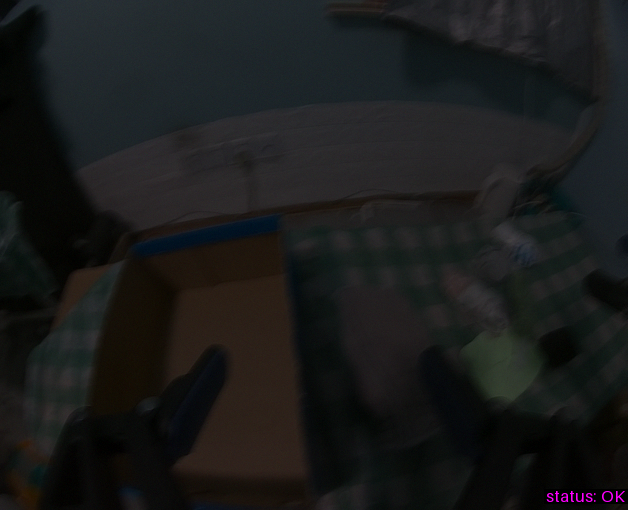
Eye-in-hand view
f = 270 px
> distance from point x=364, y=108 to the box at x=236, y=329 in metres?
Roughly 0.731 meters.
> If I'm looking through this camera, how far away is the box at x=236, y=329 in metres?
Roughly 0.349 meters.
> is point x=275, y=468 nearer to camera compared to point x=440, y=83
Yes.
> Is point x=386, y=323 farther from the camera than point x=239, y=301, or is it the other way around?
Point x=239, y=301.
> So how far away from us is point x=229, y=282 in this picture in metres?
Roughly 0.400 meters.
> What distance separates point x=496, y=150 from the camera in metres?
Roughly 0.838 meters.
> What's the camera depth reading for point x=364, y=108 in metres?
Roughly 0.744 meters.
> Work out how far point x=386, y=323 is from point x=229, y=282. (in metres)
Roughly 0.240 meters.
